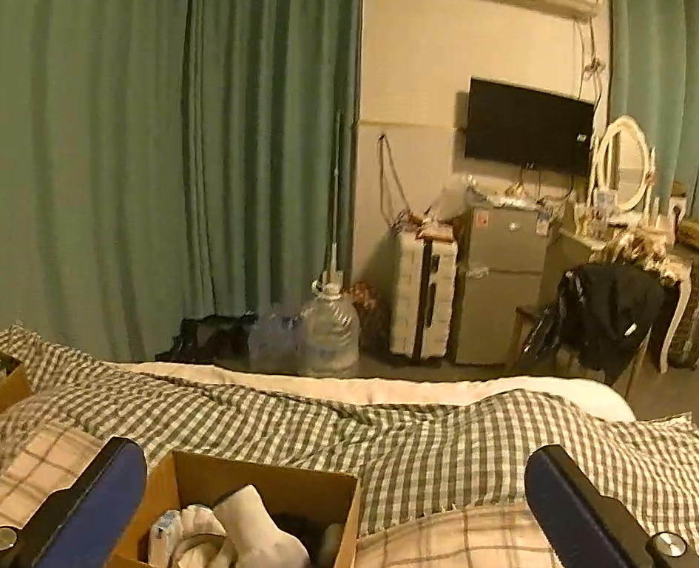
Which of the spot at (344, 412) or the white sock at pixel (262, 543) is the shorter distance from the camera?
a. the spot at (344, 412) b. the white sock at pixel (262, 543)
b
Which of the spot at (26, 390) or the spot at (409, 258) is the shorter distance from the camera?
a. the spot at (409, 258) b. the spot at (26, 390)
b
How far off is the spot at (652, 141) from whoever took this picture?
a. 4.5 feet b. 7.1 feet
b
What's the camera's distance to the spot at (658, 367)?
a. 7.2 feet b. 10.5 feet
a
